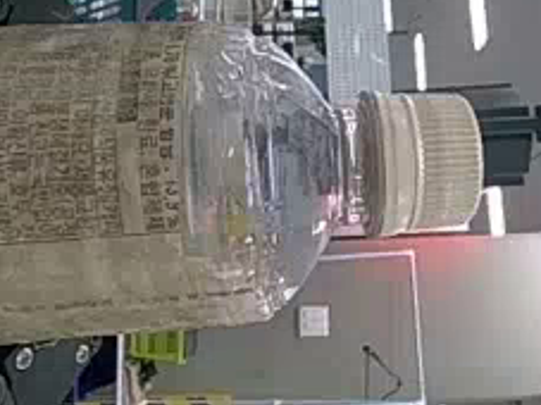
Find the distance between the spot at pixel (499,5) and the camera.
Roughly 4.0 m

is the spot at pixel (475,372) closer than 5 m to the camera
Yes

Tell me the distance from the camera to the spot at pixel (387,346).
Roughly 2.2 m

